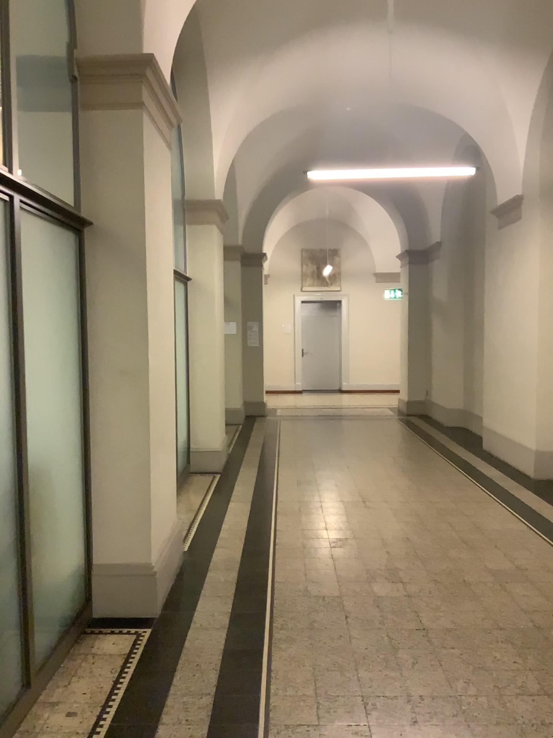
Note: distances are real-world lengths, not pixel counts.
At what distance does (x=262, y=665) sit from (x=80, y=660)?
2.85ft

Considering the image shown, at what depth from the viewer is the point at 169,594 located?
3652mm

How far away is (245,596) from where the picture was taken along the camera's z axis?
3.61m

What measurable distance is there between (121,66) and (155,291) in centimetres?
121

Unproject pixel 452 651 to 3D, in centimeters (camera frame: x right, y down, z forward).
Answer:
(86, 141, 298)

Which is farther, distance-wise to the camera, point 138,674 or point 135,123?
point 135,123

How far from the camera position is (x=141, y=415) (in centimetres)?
350

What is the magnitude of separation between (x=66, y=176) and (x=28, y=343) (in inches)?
47.4

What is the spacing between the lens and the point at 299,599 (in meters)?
3.56

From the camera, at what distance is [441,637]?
3.12 m

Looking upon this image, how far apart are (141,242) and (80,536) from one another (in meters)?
1.69

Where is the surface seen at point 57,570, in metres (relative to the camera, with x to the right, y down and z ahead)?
(-1.11, 1.07, 3.14)

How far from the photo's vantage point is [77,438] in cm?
350

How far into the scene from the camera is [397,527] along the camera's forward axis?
477 cm

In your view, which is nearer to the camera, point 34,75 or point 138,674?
point 138,674

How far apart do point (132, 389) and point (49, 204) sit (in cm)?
115

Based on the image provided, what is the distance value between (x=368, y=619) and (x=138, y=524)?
53.8 inches

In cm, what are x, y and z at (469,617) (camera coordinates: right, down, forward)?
(105, 139, 333)

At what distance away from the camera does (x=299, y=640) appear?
10.2ft

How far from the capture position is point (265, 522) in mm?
4980
